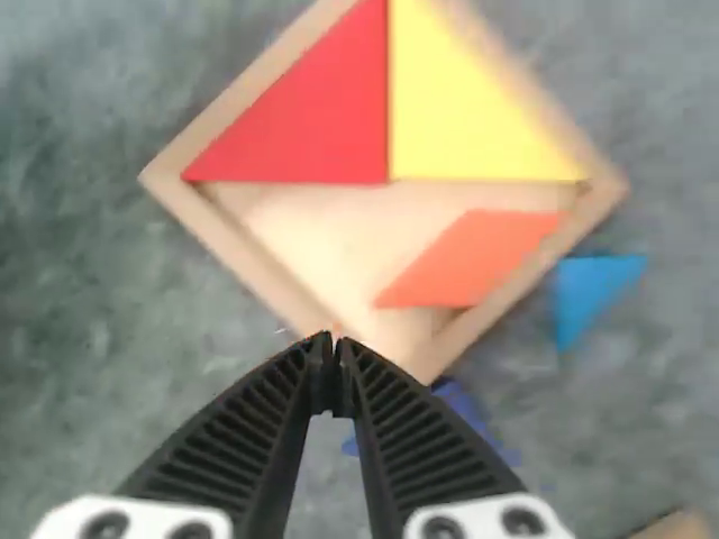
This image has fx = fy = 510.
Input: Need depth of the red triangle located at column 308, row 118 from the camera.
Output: approximately 174 mm
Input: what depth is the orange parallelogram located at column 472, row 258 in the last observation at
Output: approximately 185 mm
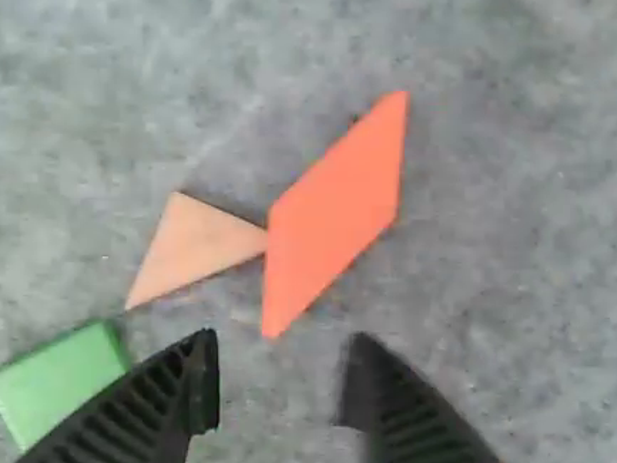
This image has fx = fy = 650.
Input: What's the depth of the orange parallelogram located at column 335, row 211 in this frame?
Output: approximately 178 mm
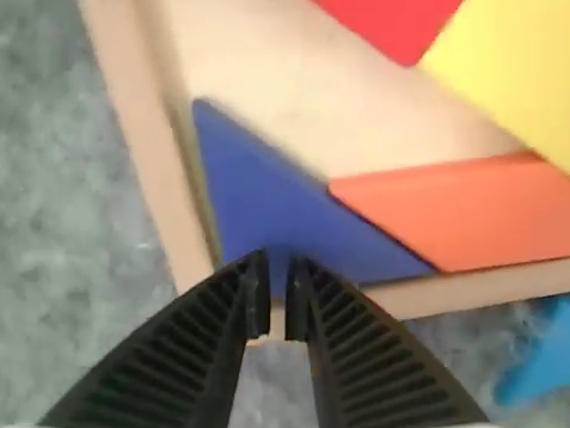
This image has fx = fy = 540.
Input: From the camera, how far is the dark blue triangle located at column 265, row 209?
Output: approximately 127 mm
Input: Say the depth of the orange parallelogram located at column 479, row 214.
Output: approximately 129 mm
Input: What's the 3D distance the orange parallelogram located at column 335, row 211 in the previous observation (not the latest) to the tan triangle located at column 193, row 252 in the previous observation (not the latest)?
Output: approximately 41 mm
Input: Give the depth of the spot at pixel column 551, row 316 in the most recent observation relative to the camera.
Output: approximately 142 mm
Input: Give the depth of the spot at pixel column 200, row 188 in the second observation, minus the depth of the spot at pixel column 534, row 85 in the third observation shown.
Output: 66 mm
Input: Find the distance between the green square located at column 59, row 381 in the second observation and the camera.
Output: approximately 168 mm
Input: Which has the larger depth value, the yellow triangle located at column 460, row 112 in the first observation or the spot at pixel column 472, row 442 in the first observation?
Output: the yellow triangle located at column 460, row 112 in the first observation
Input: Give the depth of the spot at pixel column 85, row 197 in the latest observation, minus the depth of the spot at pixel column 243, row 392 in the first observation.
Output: 31 mm
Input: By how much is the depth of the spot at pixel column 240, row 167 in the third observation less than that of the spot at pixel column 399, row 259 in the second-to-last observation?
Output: 71 mm
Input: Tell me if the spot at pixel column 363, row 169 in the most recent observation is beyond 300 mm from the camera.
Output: no
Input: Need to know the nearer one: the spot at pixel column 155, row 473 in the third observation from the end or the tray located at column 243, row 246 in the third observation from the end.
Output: the spot at pixel column 155, row 473 in the third observation from the end
